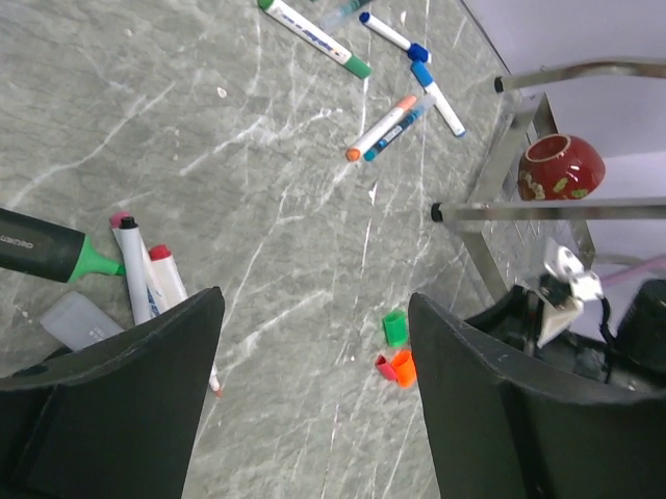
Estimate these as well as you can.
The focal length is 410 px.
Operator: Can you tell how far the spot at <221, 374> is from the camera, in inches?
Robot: about 11.3 in
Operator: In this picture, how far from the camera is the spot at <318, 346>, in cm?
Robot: about 35.6 cm
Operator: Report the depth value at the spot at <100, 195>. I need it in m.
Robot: about 0.228 m
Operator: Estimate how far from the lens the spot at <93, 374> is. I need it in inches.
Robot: about 2.9 in
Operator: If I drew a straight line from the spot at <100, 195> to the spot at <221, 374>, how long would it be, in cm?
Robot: about 14.3 cm
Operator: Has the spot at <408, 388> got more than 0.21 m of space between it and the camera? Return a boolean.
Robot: true
